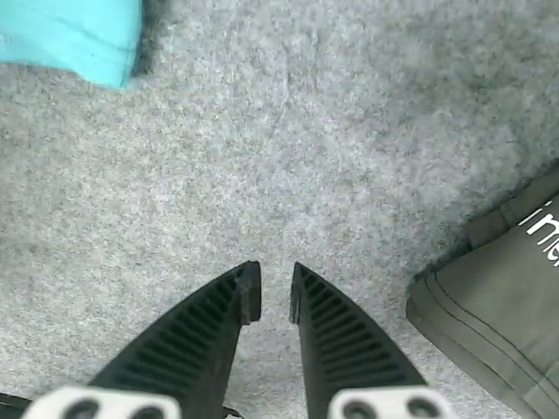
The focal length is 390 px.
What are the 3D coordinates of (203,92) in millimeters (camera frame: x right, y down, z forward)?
(-40, -55, 185)

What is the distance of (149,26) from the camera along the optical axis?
17.3 centimetres

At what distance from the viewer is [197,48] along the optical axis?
0.579 ft

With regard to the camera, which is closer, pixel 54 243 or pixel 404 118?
pixel 404 118

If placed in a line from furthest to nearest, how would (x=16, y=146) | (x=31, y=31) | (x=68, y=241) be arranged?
(x=68, y=241) → (x=16, y=146) → (x=31, y=31)

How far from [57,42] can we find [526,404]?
314 mm

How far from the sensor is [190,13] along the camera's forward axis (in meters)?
0.17

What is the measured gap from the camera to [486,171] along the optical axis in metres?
0.20

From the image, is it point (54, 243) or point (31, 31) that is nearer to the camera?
point (31, 31)

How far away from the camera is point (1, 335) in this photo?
0.25 metres

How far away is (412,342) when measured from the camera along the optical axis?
24.9 centimetres

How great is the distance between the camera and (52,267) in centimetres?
22.9

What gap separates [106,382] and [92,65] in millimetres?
144

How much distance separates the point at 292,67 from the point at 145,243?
124 millimetres

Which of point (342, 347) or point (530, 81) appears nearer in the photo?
point (342, 347)

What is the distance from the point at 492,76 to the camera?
0.18m

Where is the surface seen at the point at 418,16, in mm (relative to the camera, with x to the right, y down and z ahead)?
(56, -83, 170)

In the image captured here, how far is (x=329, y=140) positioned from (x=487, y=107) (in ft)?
0.25

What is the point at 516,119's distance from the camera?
18.8 cm

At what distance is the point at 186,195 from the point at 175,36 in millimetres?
77

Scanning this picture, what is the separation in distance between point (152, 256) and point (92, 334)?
76 mm

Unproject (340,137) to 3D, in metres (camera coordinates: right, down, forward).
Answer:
(0.026, -0.036, 0.193)

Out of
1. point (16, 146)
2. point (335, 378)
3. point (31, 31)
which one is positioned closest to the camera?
point (335, 378)
